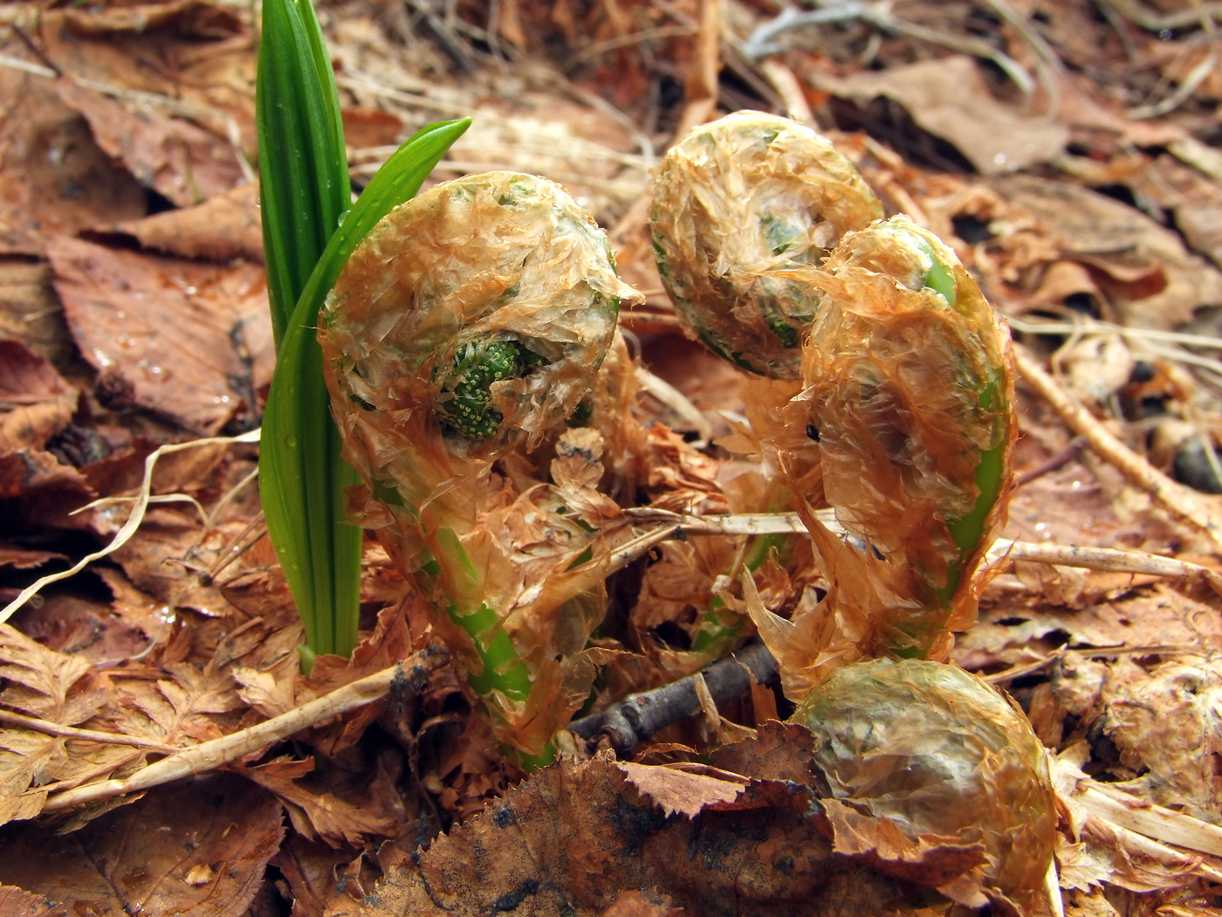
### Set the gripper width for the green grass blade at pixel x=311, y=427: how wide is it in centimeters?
0.8 centimetres

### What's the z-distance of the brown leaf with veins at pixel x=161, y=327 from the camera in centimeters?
22.9 centimetres

